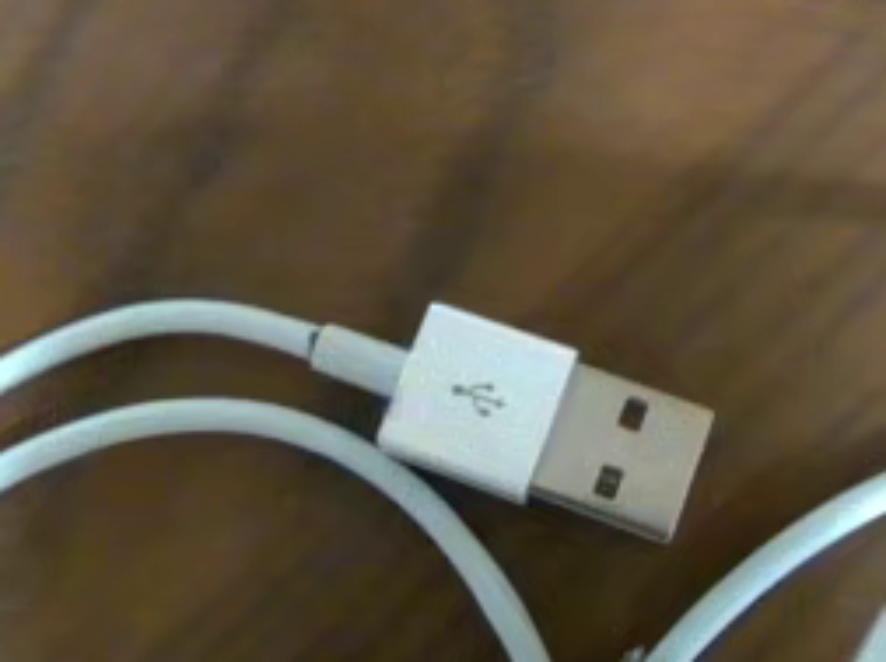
To pick up the silver USB plug near [628, 439], how wide is it across?
Around 0.012 m
